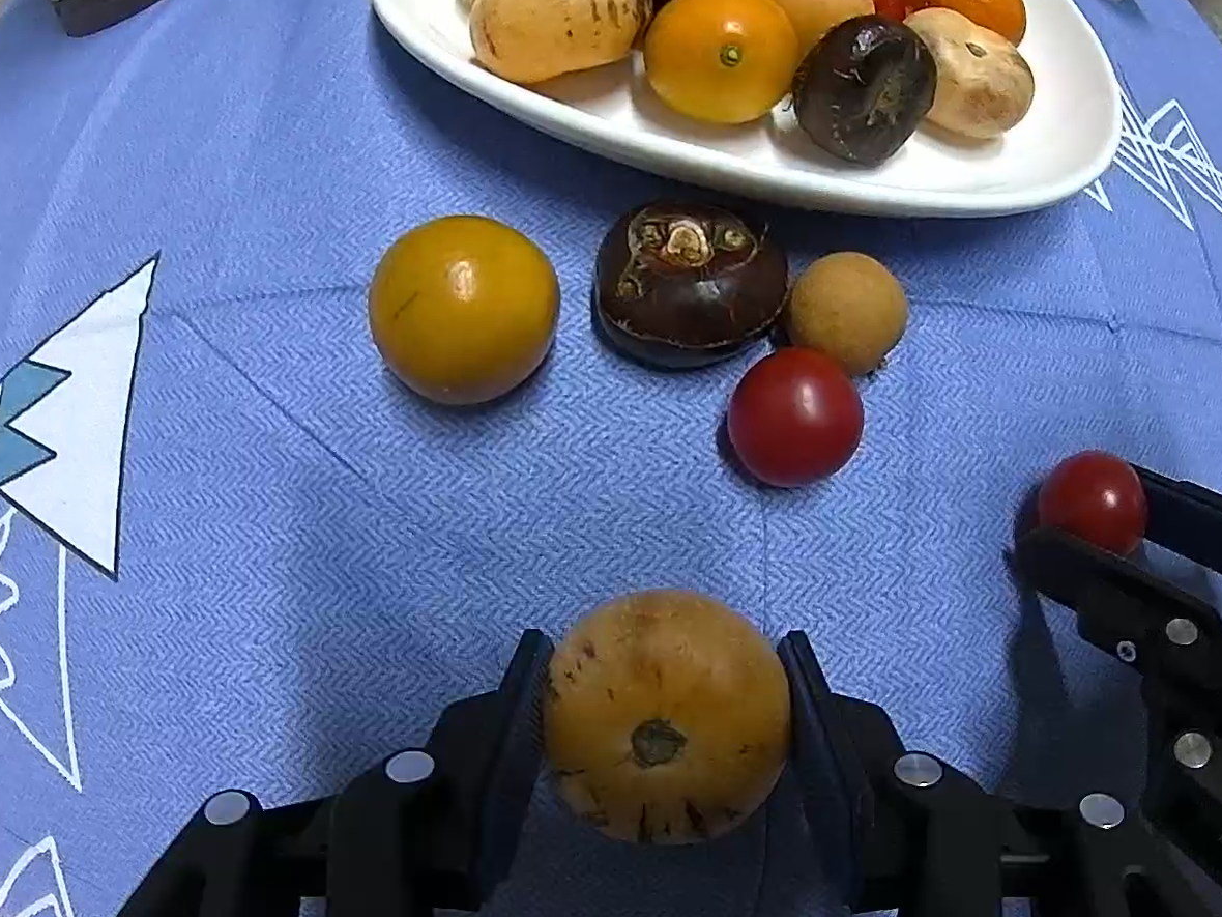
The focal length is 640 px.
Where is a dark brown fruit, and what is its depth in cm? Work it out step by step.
Pixel: (690, 284)
Endpoints: (595, 280), (785, 294)
Apparent size = √((785 − 595)² + (294 − 280)²) = 191 px
Physical size ≈ 3.9 cm
Depth = focal length × physical size ÷ apparent size = 640 × 3.9 ÷ 191 = 13.1 cm
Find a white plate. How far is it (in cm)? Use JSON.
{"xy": [1075, 64], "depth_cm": 15.9}
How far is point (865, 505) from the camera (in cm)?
13.8
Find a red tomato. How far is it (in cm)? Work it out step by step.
Pixel: (793, 414)
Endpoints: (736, 452), (852, 383)
Apparent size = √((852 − 736)² + (452 − 383)²) = 135 px
Physical size ≈ 2.7 cm
Depth = focal length × physical size ÷ apparent size = 640 × 2.7 ÷ 135 = 12.8 cm
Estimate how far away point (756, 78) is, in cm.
12.3
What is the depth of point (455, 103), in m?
0.15
